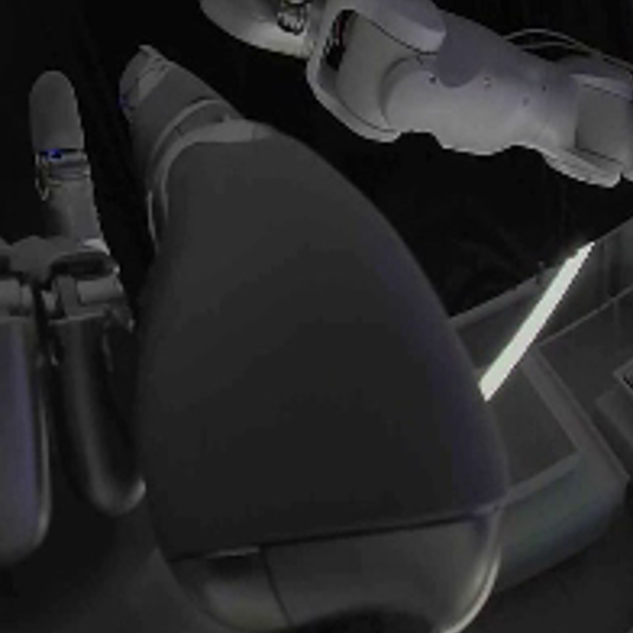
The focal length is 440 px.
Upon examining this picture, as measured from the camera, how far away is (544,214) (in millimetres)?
1308

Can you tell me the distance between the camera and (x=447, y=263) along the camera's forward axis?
4.180ft

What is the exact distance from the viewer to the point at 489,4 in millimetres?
1127

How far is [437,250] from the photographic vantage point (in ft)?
4.08

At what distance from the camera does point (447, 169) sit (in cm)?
113.3

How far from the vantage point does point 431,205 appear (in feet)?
3.83
